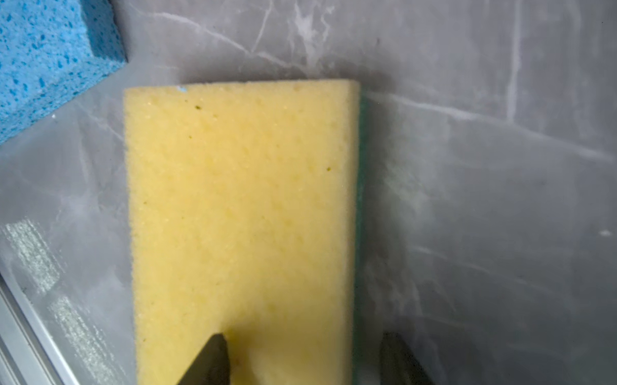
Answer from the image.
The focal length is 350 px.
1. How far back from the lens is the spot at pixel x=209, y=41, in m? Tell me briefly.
The camera sees the spot at pixel x=209, y=41 at a depth of 0.109 metres.
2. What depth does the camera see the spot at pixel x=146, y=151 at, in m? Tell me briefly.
From where the picture was taken, the spot at pixel x=146, y=151 is about 0.099 metres away.
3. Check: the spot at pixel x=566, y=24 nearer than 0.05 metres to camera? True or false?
false
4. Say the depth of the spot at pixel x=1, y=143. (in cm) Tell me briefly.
Along the camera's viewing axis, the spot at pixel x=1, y=143 is 16.5 centimetres out.
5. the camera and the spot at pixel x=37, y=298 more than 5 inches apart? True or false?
true
